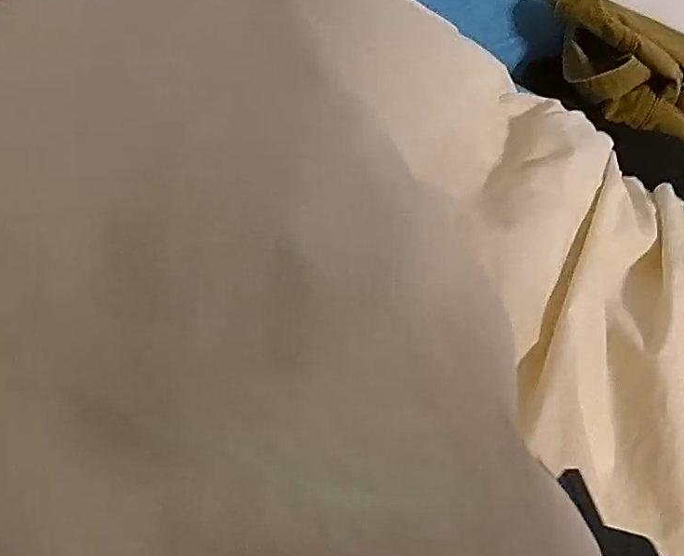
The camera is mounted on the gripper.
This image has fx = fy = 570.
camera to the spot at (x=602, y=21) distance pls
The camera sees the spot at (x=602, y=21) at a depth of 29.9 cm.

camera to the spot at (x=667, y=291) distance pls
The camera sees the spot at (x=667, y=291) at a depth of 15.7 cm.

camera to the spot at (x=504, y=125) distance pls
The camera sees the spot at (x=504, y=125) at a depth of 17.8 cm.

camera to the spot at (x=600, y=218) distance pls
The camera sees the spot at (x=600, y=218) at a depth of 16.4 cm.

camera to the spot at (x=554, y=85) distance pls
The camera sees the spot at (x=554, y=85) at a depth of 33.7 cm.

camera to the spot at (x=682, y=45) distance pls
The camera sees the spot at (x=682, y=45) at a depth of 33.8 cm.

